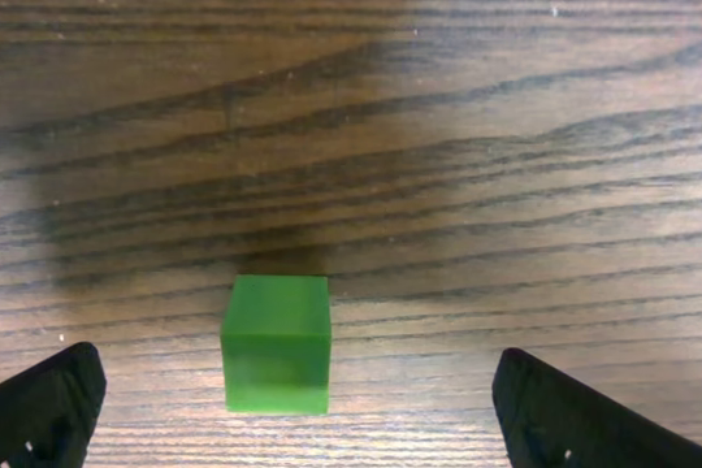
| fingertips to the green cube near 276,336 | 1.1 centimeters |
